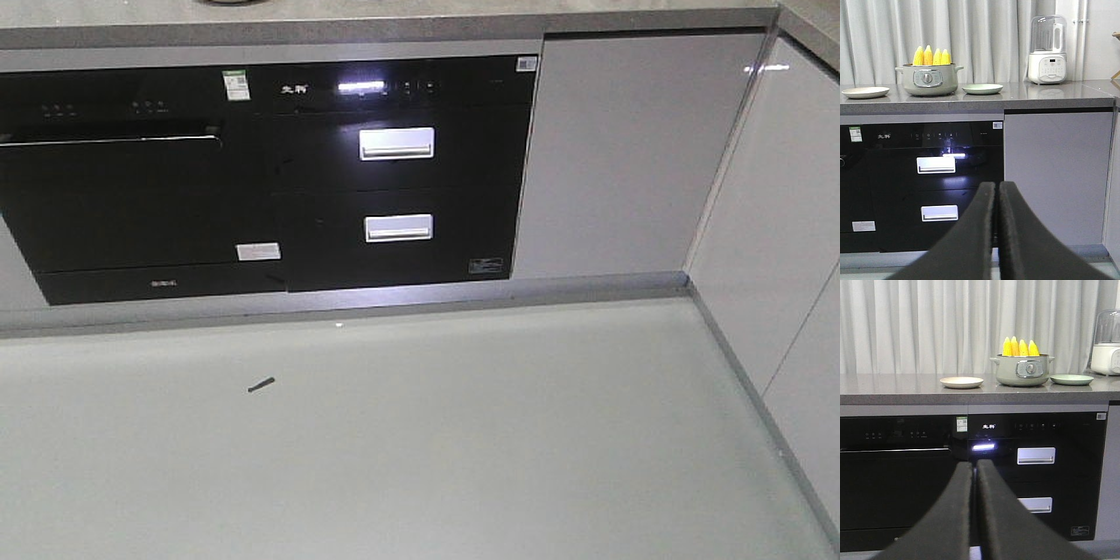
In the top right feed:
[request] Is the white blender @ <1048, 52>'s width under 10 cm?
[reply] No
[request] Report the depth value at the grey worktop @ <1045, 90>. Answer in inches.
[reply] The distance from the camera to the grey worktop @ <1045, 90> is 55.8 in.
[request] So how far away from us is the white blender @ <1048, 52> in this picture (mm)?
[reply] The estimated depth of the white blender @ <1048, 52> from the camera is 1582 mm.
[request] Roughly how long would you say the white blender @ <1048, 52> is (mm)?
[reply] At full length, the white blender @ <1048, 52> measures close to 359 mm.
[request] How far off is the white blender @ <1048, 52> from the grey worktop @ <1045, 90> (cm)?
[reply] A string stretched from the grey worktop @ <1045, 90> to the white blender @ <1048, 52> would measure 28.6 cm.
